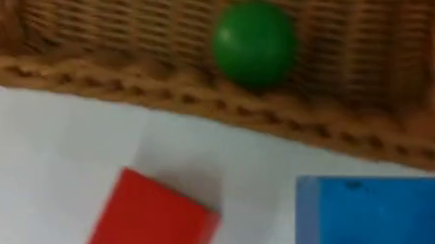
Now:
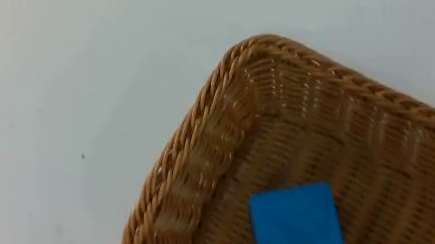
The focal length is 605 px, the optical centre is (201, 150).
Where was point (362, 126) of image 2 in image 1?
out of view
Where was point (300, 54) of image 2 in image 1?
out of view
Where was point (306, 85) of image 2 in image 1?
out of view
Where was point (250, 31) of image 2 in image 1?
out of view
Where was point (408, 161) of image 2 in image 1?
out of view
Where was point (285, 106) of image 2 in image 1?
out of view
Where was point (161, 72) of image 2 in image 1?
out of view
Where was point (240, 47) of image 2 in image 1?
out of view
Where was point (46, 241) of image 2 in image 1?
out of view
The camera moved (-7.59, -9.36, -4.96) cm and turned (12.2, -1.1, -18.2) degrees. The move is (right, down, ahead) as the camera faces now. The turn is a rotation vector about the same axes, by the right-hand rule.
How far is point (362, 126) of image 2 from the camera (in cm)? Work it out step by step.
In image 1: out of view, so can't triangulate
Depth by eye ≈ 42.0 cm
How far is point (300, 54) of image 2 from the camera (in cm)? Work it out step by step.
In image 1: out of view, so can't triangulate
Depth by eye ≈ 40.4 cm
